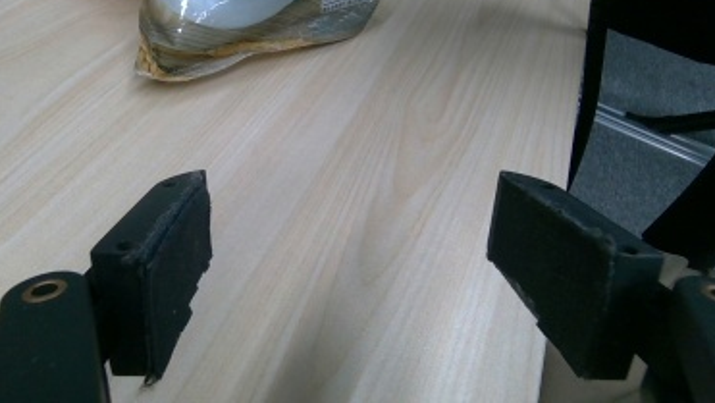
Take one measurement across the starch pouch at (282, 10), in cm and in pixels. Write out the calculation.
Physical span ≈ 12.4 cm
Endpoints: (141, 10), (372, 10)
Span in the image = 372 − 141 = 231 px
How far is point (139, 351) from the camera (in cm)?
6.8
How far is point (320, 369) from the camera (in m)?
0.14
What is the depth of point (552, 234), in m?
0.08
